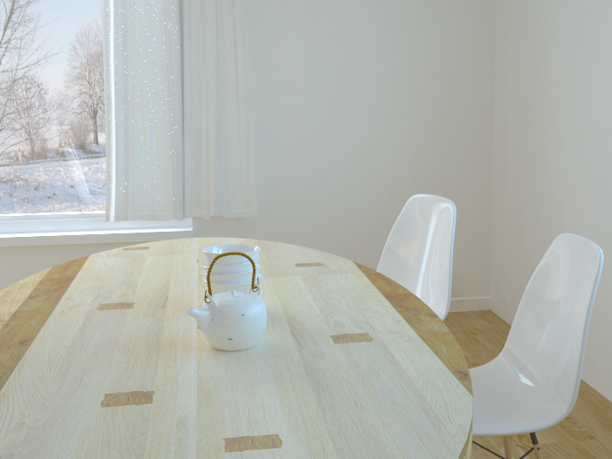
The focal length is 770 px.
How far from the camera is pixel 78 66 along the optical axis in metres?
4.08

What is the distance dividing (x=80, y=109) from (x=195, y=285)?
2.18 meters

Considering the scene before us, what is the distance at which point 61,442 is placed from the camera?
1294 millimetres

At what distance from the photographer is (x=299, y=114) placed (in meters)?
4.18

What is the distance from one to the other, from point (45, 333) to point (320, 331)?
0.64 meters

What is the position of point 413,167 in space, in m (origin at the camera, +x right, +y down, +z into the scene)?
(0.61, -0.35, 4.32)

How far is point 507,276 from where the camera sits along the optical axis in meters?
4.23

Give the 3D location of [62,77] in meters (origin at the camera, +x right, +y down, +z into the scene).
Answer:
(-1.28, -0.80, 4.07)

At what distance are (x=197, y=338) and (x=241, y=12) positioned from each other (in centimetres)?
258

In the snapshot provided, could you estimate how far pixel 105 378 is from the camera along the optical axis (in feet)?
5.14

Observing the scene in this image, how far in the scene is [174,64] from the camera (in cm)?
394

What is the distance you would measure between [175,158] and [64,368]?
2.49 m

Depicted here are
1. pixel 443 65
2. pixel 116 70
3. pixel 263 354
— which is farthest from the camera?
pixel 443 65

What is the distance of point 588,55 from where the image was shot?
3223 mm

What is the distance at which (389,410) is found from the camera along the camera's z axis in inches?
54.4

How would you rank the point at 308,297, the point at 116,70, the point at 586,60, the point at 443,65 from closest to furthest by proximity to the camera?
1. the point at 308,297
2. the point at 586,60
3. the point at 116,70
4. the point at 443,65

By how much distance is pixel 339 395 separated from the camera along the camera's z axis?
1.45 meters

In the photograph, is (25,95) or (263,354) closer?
(263,354)

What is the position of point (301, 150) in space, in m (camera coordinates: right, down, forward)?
(-0.03, -0.44, 4.22)

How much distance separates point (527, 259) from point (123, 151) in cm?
216

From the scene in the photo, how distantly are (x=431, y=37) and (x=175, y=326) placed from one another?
9.29ft

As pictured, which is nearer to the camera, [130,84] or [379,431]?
[379,431]

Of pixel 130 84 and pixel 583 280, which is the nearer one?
pixel 583 280
